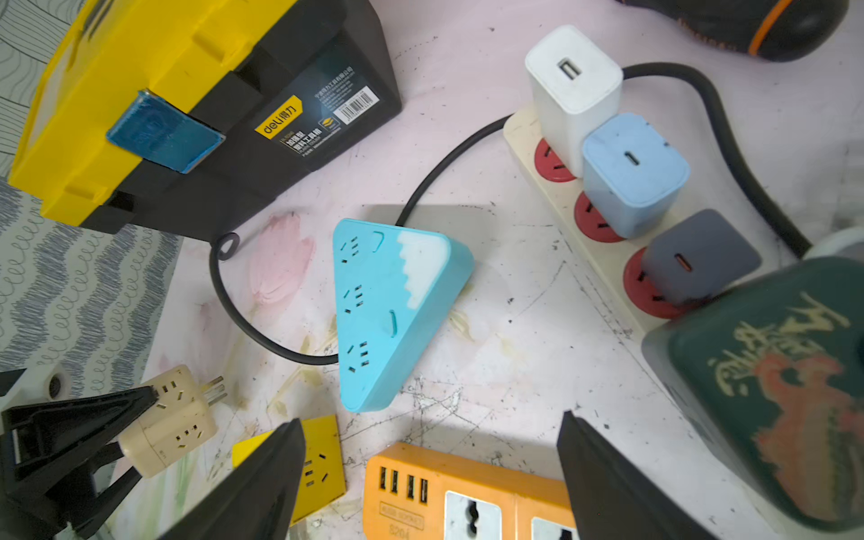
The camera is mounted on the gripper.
Looking through the camera, the teal triangular socket @ (388, 308) is about 0.21m away.
Aligning the TCP with the teal triangular socket @ (388, 308) requires a shift to the left.
